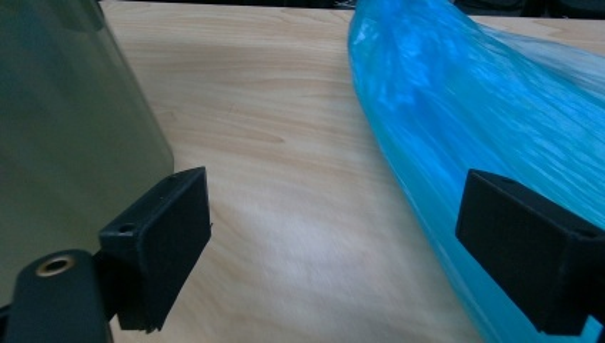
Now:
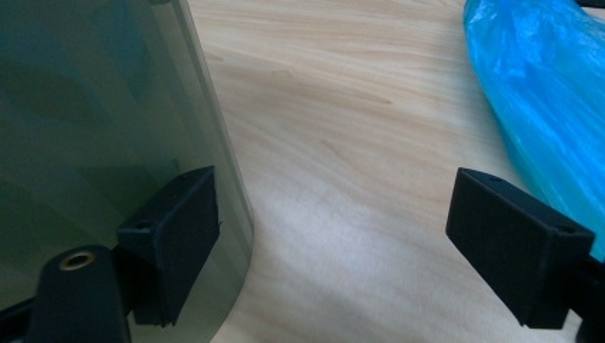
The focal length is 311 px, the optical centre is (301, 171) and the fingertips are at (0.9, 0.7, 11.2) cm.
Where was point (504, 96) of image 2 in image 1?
[390, 130]
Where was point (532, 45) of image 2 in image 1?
[418, 66]
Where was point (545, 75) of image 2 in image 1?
[432, 100]
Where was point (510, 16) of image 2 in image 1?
[392, 35]
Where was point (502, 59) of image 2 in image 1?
[389, 85]
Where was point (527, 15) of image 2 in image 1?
[408, 32]
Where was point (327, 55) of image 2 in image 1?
[218, 88]
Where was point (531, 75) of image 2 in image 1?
[419, 101]
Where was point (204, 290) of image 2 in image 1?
out of view
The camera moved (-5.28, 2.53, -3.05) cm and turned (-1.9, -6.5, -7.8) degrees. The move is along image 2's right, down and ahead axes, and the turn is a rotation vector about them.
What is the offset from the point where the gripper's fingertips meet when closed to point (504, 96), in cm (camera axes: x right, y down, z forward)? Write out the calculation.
Same point in image 1: (390, 130)
Lens distortion: small
Corrected for the turn = (390, 130) rotated by (1.9, 6.5, 7.8) degrees = (436, 133)
Shift in x = 436 − 504 = -68 px
Pixels from centre = 436 − 301 = 135 px
Depth = (focal length × move right − pixels from centre × move ahead) / shift = (311 × (-5.28) − 135 × (-3.05)) / (-68) = (-1642.08 − (-411.75)) / (-68) = -1230.33 / (-68) = 18.1 cm
Right of the camera = (x − centre x) × depth / focal length = (504 − 301) × 18.1 / 311 = 11.8 cm
Down from the camera = (y − centre y) × depth / focal length = (96 − 171) × 18.1 / 311 = -4.4 cm
Offset = (right, down, depth) − fingertips = (11.8, -4.4, 18.1) − (0.9, 0.7, 11.2) = (10.9, -5.1, 6.9) cm
Between the fingers? no
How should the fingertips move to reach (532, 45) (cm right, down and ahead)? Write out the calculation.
Same point in image 1: (418, 66)
Lens distortion: small
Corrected for the turn = (418, 66) rotated by (1.9, 6.5, 7.8) degrees = (477, 69)
Shift in x = 477 − 532 = -55 px
Pixels from centre = 477 − 301 = 176 px
Depth = (focal length × move right − pixels from centre × move ahead) / shift = (311 × (-5.28) − 176 × (-3.05)) / (-55) = (-1642.08 − (-536.8)) / (-55) = -1105.28 / (-55) = 20.1 cm
Right of the camera ≈ 15.1 cm
Down from the camera ≈ -8.2 cm
Offset = (right, down, depth) − fingertips = (15.1, -8.2, 20.1) − (0.9, 0.7, 11.2) = (14.2, -8.9, 8.9) cm
Between the fingers? no
